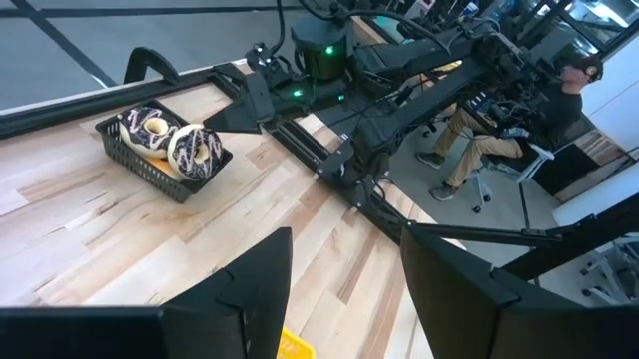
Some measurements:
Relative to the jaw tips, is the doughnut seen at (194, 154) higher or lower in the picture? higher
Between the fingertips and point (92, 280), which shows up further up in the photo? the fingertips
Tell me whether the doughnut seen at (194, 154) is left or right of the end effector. left
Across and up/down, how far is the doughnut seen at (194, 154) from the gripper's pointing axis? 193 mm left, then 63 mm down
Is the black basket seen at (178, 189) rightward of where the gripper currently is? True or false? false
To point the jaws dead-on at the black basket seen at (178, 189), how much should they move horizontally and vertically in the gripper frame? 215 mm left, then 111 mm down
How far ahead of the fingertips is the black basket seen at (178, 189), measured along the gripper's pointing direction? 330 mm
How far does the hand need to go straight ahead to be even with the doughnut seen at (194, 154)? 350 mm
